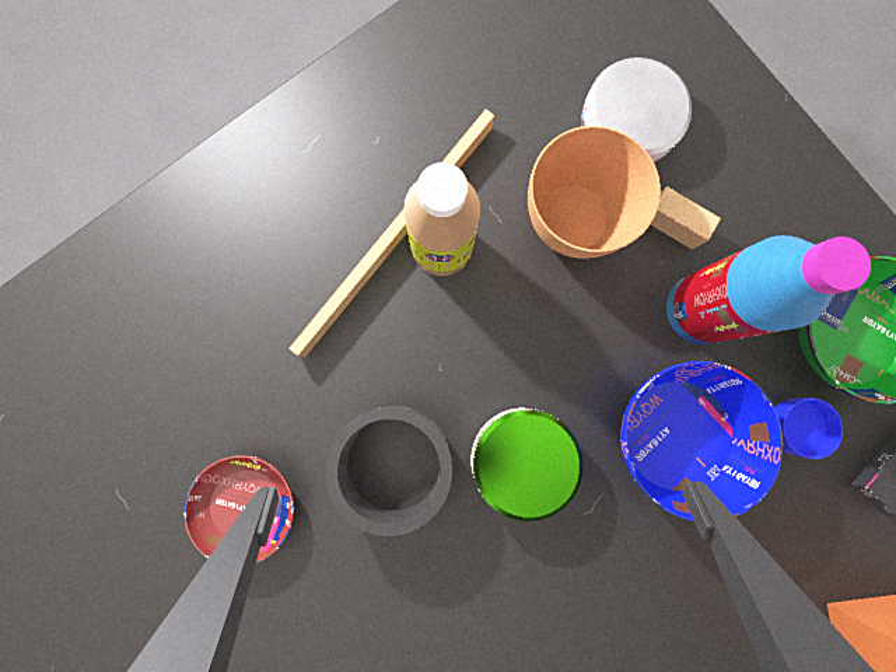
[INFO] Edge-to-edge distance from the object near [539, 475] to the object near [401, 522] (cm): 1.6 cm
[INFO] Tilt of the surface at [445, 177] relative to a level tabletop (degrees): 0 degrees
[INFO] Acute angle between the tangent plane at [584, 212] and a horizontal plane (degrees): 0 degrees
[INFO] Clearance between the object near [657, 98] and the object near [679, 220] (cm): 2.8 cm
